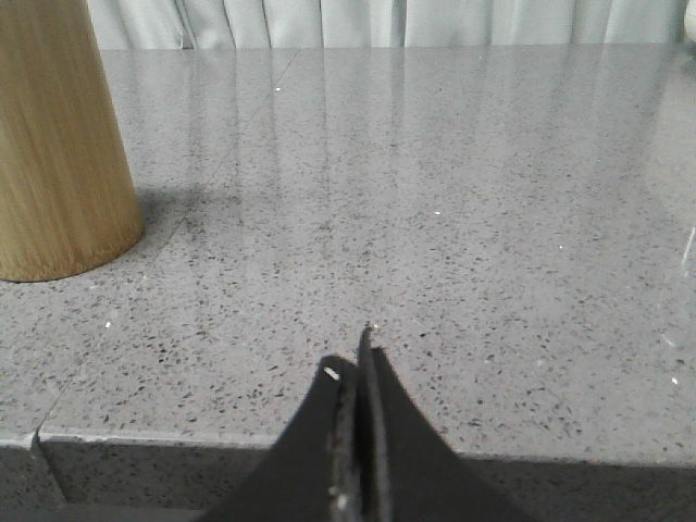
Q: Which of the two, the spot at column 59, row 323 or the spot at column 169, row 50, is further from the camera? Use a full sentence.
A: Between the spot at column 59, row 323 and the spot at column 169, row 50, the greater distance from the camera belongs to the spot at column 169, row 50.
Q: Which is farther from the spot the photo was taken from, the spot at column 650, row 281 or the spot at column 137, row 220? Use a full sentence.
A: Of the spot at column 650, row 281 and the spot at column 137, row 220, the one with the larger depth is the spot at column 137, row 220.
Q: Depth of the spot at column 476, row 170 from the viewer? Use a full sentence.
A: The z-distance from the camera to the spot at column 476, row 170 is 36.5 centimeters.
